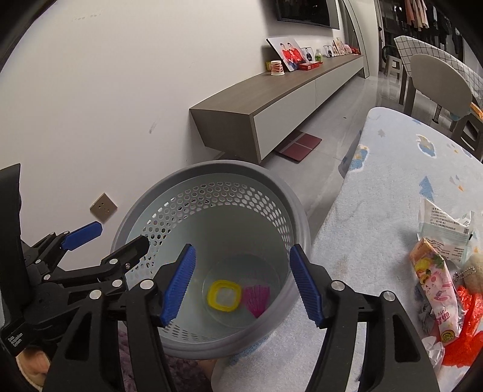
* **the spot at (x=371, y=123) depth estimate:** 0.301 meters
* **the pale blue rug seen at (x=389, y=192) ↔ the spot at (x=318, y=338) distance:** 0.207 meters
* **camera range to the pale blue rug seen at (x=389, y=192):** 0.197 meters
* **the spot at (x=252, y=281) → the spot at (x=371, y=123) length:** 0.442 meters
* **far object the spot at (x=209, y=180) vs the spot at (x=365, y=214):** the spot at (x=209, y=180)
